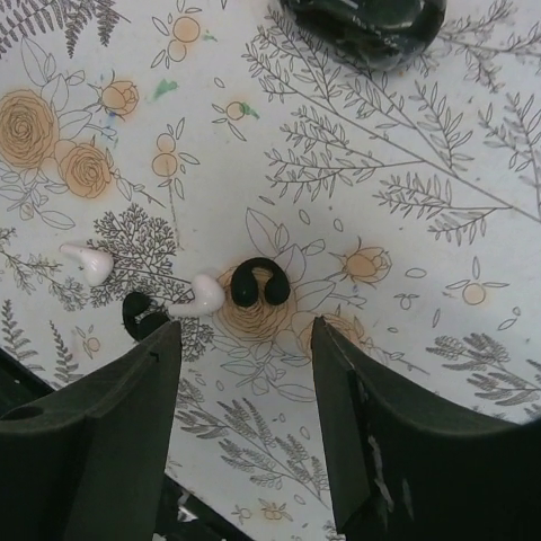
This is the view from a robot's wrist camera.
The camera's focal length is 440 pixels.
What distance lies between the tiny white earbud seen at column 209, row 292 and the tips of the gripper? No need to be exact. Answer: Straight-line range from the fingertips to the tiny white earbud seen at column 209, row 292: 61 millimeters.
